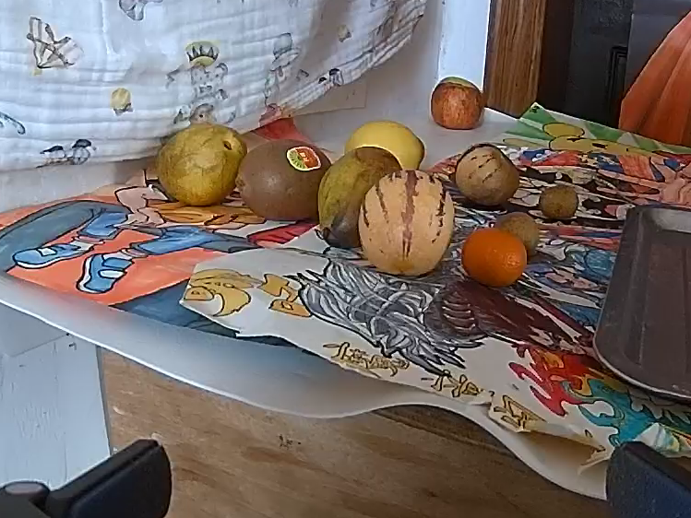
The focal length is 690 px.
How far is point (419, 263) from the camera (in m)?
0.329
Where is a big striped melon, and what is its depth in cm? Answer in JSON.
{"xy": [406, 221], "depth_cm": 32.2}
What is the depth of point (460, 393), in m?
0.217
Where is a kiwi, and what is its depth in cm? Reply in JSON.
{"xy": [278, 184], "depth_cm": 39.1}
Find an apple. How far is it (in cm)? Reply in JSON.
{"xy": [457, 105], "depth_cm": 79.1}
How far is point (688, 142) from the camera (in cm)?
100.6
